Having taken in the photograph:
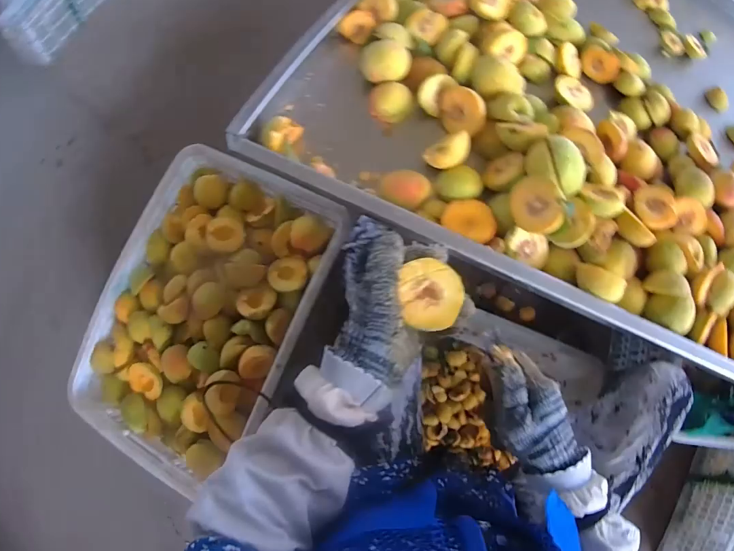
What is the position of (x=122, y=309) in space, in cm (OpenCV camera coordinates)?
(-46.0, 6.9, 68.3)

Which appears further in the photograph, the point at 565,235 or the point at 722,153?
the point at 722,153

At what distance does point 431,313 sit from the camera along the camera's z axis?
0.367m

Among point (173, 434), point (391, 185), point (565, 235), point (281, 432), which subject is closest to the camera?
point (281, 432)

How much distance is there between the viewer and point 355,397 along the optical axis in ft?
1.100

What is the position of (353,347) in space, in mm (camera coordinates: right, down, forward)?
(-12, 59, 343)

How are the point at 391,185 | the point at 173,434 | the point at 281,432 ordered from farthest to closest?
the point at 173,434 → the point at 391,185 → the point at 281,432

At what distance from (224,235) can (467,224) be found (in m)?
0.399

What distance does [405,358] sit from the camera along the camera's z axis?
1.189 ft

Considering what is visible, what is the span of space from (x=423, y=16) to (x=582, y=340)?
715 millimetres

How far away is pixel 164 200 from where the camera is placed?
0.713 metres

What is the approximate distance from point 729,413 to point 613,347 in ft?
1.106

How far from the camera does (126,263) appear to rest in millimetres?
688

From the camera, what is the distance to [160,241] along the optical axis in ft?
2.342

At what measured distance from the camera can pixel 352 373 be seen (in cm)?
33.6

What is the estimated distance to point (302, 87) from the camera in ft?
1.861

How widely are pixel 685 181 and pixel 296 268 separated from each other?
621 millimetres

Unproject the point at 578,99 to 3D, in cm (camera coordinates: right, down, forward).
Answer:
(31.5, -26.9, 53.6)

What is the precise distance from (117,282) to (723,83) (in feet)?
4.211

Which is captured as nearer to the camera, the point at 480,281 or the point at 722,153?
the point at 722,153

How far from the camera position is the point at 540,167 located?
44.7cm

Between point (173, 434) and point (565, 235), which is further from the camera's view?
point (173, 434)

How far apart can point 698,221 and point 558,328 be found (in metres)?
0.434
